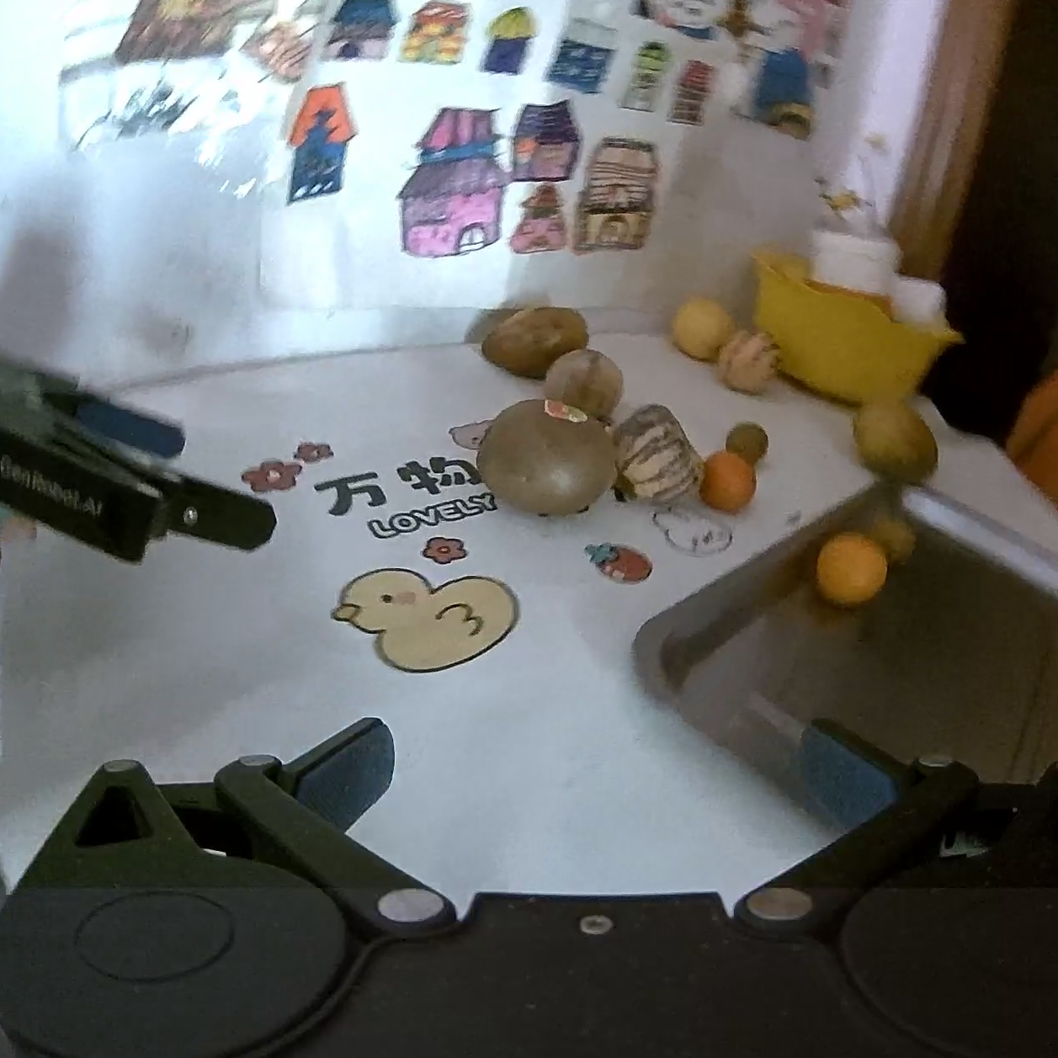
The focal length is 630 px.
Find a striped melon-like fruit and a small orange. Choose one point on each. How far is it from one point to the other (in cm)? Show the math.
Striped melon-like fruit: pixel (661, 469), depth ~ 30.6 cm
Small orange: pixel (726, 481), depth ~ 33.2 cm
Gap in the image plane ~ 3.8 cm
Depth gap = 33.2 - 30.6 = 2.6 cm
Distance = sqrt(gap in the image plane**2 + depth gap**2) = sqrt(3.8**2 + 2.6**2) = 4.6 cm
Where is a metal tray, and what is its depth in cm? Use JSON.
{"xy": [989, 655], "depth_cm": 28.2}
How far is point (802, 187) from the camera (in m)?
0.544
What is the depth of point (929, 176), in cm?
49.0
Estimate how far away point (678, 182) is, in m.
0.466
